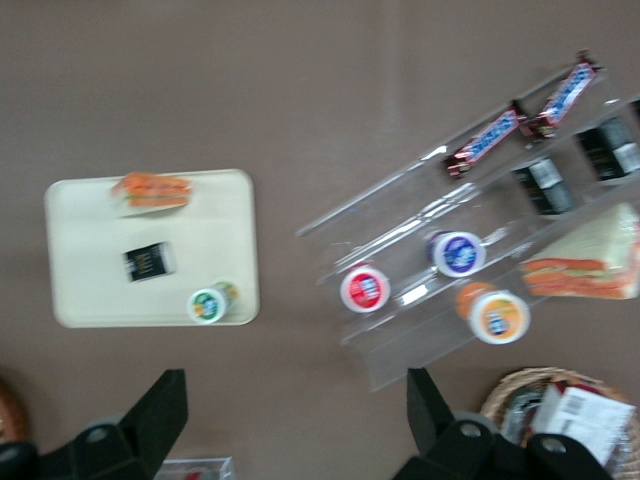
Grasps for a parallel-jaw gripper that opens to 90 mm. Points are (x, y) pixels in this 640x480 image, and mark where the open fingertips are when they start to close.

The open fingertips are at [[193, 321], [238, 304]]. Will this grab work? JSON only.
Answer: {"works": true}

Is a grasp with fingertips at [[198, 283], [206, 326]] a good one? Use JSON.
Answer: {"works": true}

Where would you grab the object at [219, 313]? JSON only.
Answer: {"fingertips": [[200, 282], [223, 322]]}

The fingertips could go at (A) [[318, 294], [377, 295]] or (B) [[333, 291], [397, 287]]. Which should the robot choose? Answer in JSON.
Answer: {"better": "B", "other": "finger_hits_object"}

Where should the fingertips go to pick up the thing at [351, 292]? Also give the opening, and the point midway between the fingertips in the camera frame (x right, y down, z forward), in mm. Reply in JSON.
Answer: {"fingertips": [[335, 285], [394, 285]], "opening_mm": 78, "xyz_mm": [53, 59, 509]}

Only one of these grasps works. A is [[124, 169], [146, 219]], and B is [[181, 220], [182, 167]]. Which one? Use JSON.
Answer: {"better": "A", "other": "misses"}

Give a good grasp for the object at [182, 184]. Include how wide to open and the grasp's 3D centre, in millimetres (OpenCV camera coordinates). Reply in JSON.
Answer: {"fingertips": [[135, 168], [151, 212]], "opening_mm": 73, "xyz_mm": [-282, -78, 596]}

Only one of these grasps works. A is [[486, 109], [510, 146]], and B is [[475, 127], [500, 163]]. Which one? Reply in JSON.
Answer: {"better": "A", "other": "off_balance"}

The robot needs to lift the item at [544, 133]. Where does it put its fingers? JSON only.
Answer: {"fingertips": [[502, 103], [539, 147]]}

